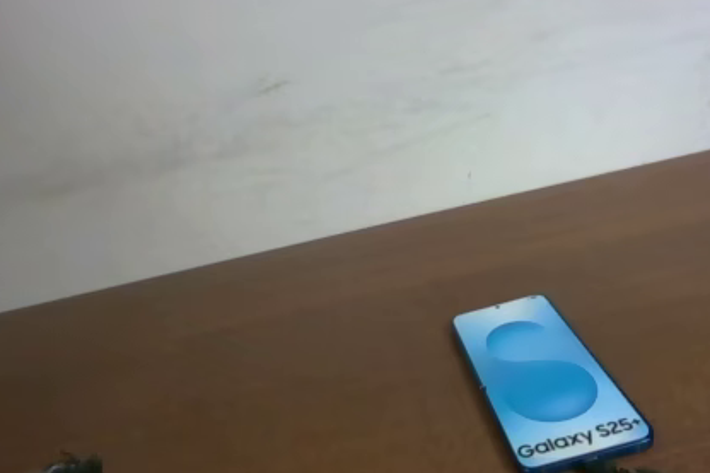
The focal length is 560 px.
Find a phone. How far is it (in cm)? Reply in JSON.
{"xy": [569, 420], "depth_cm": 31.0}
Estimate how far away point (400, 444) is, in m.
0.34
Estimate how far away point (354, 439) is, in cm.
34.7
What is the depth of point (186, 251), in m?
0.63
